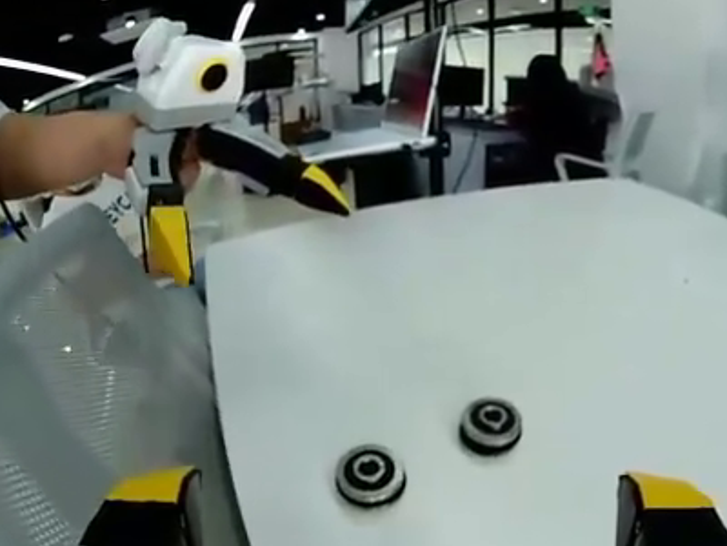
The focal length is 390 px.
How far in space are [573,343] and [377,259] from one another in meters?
0.277

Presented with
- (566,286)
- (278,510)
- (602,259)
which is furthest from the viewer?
(602,259)

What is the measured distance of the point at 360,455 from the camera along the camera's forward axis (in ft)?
0.721

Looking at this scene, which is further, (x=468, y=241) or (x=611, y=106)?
(x=611, y=106)

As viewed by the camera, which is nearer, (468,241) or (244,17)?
(468,241)

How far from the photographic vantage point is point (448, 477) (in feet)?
0.713

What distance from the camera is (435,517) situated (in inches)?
7.57

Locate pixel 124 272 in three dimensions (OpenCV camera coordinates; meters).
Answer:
(-0.212, -0.003, 0.293)

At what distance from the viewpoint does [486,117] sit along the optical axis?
7.580 feet

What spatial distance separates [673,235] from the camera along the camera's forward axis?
0.560 meters

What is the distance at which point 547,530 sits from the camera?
170 millimetres

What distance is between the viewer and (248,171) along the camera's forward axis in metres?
0.279

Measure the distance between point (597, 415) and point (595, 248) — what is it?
355 mm

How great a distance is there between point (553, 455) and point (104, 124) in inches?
16.38

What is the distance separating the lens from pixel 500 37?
3183 millimetres

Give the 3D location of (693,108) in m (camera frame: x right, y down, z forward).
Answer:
(1.800, -0.965, 1.406)

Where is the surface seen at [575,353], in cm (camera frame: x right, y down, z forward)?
(19.3, 7.4, 30.9)

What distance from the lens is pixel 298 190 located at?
28.1cm

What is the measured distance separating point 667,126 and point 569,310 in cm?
212.3

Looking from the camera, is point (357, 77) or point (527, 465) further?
point (357, 77)

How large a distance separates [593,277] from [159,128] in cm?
49.8

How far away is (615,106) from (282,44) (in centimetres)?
408.7

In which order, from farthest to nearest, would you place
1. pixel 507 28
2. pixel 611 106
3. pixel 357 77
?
pixel 357 77
pixel 507 28
pixel 611 106
